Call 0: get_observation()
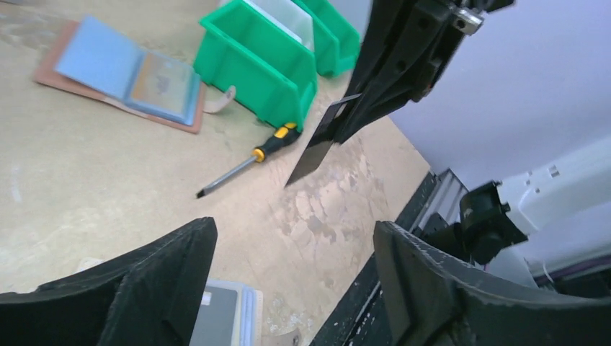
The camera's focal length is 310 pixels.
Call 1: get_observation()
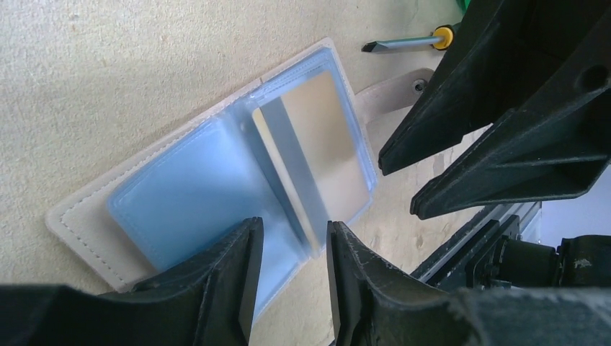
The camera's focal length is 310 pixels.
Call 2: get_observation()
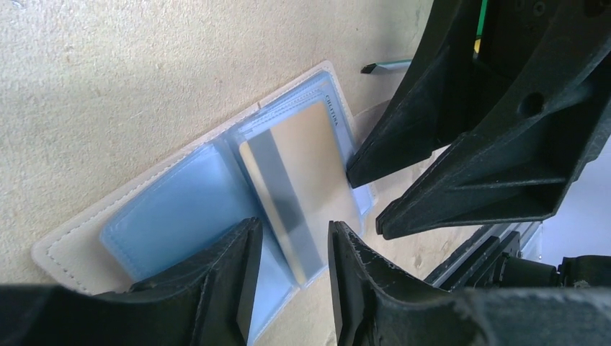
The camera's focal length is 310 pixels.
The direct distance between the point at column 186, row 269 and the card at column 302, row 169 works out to 3.4 inches.
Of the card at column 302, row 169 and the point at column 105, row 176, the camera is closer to the point at column 105, row 176.
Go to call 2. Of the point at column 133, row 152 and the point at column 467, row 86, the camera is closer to the point at column 133, row 152.
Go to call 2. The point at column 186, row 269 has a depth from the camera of 3.3 inches.
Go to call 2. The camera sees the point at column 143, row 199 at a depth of 4.5 inches.
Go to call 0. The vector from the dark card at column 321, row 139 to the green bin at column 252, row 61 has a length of 7.2 inches.
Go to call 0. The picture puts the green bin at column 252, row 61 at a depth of 15.2 inches.
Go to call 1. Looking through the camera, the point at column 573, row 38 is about 5.1 inches away.
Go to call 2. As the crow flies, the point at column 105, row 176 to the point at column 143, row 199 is 0.6 inches.
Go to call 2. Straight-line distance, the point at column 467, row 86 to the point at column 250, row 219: 5.2 inches.
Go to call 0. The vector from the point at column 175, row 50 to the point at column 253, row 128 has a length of 6.1 inches.
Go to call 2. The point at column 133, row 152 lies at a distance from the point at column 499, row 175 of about 6.0 inches.
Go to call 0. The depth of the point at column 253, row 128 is 17.2 inches.
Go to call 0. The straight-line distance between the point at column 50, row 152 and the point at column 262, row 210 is 8.2 inches.
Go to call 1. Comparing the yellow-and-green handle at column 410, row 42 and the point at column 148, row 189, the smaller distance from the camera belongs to the point at column 148, row 189.
